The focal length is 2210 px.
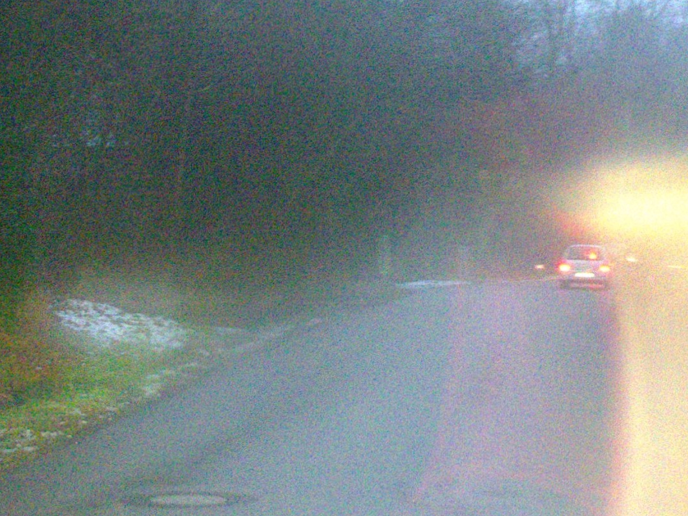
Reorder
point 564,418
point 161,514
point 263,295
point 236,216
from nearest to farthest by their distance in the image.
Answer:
1. point 161,514
2. point 564,418
3. point 236,216
4. point 263,295

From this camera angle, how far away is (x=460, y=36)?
4909cm

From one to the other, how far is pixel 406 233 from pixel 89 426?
183ft

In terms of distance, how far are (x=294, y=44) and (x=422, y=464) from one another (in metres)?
22.1

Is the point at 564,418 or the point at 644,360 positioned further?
the point at 564,418

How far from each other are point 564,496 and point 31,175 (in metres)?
9.63

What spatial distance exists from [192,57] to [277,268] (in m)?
13.2

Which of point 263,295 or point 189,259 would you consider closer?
point 189,259

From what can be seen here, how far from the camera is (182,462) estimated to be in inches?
590

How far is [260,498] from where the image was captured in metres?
13.1

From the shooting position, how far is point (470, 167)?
7301 centimetres

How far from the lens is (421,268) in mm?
72787

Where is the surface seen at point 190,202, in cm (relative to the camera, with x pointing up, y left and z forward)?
(88, 244, 3537)

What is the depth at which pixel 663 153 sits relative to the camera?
12945 mm

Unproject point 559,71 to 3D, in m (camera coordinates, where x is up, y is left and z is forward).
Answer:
(3.87, -4.49, 46.00)

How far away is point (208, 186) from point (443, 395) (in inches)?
626

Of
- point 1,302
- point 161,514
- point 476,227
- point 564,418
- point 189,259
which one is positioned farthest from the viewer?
point 476,227

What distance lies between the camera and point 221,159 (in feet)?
127

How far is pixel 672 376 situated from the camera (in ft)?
42.4

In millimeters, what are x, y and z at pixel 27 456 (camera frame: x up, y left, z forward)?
(-1329, 2134, 15044)

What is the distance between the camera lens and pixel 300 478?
14.2 m

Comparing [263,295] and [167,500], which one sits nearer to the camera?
[167,500]

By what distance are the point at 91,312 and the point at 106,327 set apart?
637 mm
